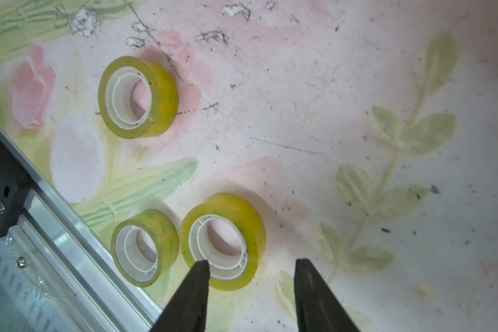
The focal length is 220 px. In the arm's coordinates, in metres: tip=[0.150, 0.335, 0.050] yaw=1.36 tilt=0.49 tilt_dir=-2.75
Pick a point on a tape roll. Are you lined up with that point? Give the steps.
Tape roll: at (233, 270)
Where the gripper would land: (266, 240)
Error right in the image ~ -0.018 m
Error up in the image ~ -0.016 m
Image right, in the arm's axes = (cos(yaw), sin(yaw)) = (cos(1.36), sin(1.36)) = (0.209, 0.978)
Image up, in the arm's axes = (-sin(yaw), cos(yaw)) = (-0.978, 0.209)
Move = error right * image right + error up * image up = -0.018 * (0.209, 0.978) + (-0.016) * (-0.978, 0.209) = (0.012, -0.021) m
Goal = tip + move = (0.150, 0.335) + (0.012, -0.021) = (0.162, 0.314) m
Length of the move = sqrt(0.012**2 + (-0.021)**2) = 0.024 m
Lined up (within 0.02 m)? 0.024 >= 0.02, so no
